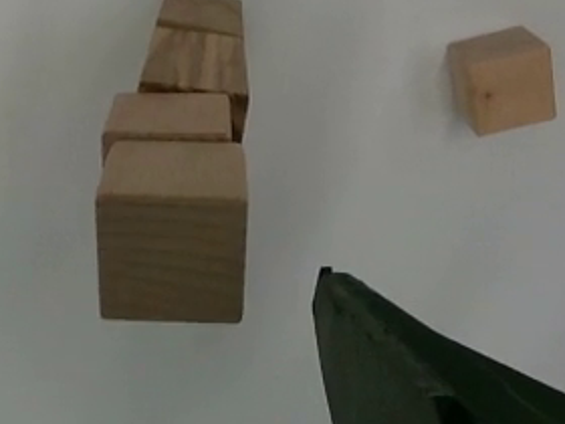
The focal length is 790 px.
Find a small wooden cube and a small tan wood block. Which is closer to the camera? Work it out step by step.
Small wooden cube: at (505, 85), depth ≈ 29.0 cm
Small tan wood block: at (186, 59), depth ≈ 22.9 cm
Depths: 22.9 < 29.0
Closer to the camera: small tan wood block
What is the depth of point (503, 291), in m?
0.361
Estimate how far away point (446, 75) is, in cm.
32.0
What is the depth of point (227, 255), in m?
0.159
